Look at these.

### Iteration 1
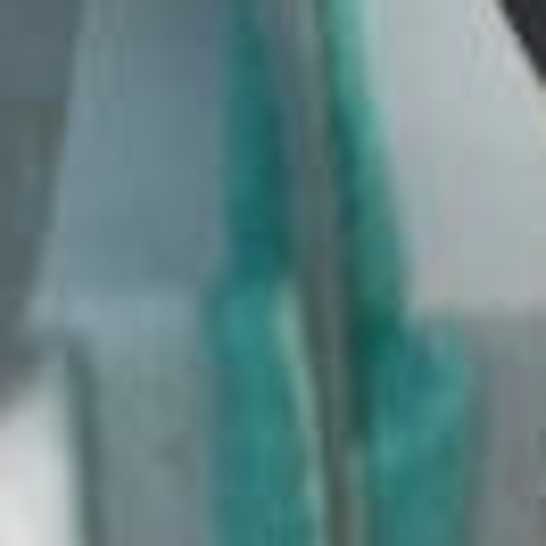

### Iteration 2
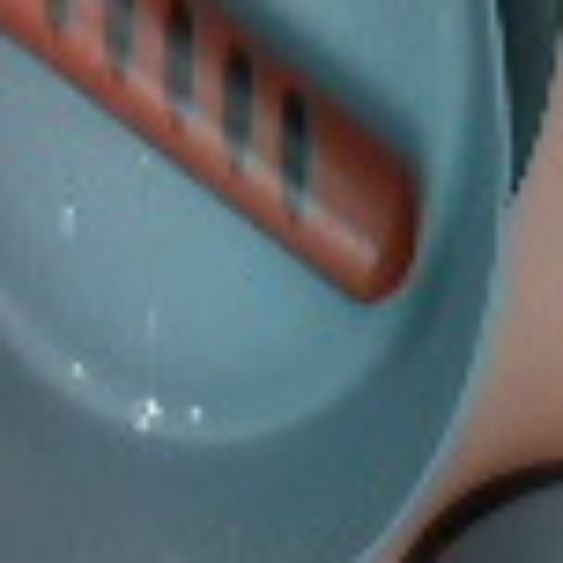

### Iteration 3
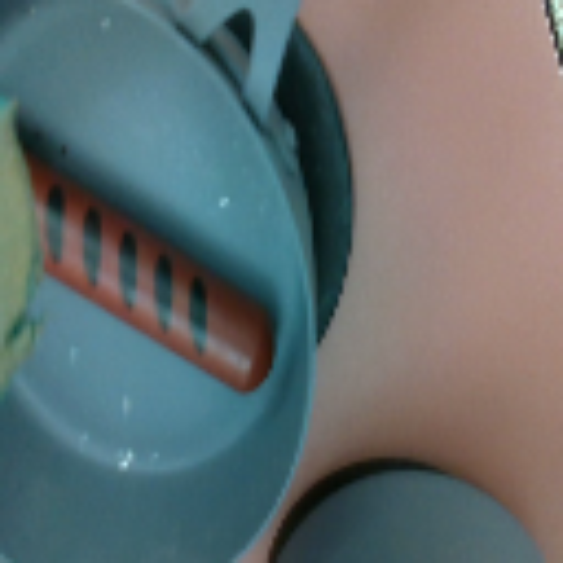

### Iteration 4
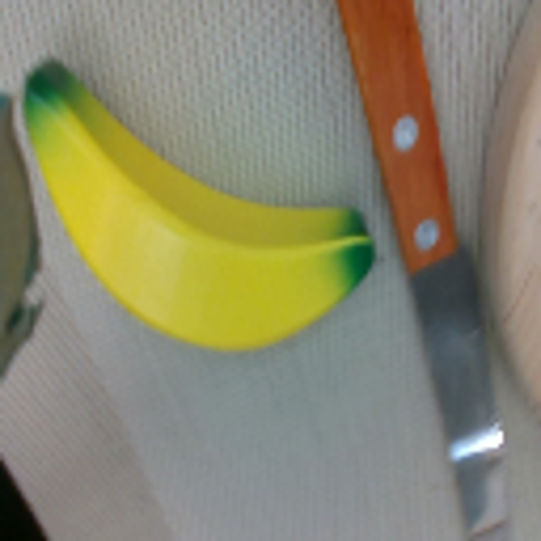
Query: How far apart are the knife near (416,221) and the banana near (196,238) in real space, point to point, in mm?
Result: 61 mm.
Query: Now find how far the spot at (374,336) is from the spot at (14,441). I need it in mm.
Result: 119 mm.
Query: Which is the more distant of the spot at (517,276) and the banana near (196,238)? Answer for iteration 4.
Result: The spot at (517,276).
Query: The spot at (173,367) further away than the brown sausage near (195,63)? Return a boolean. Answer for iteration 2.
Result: True
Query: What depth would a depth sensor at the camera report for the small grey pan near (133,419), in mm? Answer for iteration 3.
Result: 170 mm.
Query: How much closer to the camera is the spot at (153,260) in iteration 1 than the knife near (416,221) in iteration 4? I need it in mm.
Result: 92 mm.
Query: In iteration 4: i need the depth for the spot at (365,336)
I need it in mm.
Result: 157 mm.
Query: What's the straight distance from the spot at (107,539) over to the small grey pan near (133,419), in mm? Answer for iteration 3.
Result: 27 mm.
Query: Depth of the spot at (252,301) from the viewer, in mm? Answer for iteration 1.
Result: 48 mm.
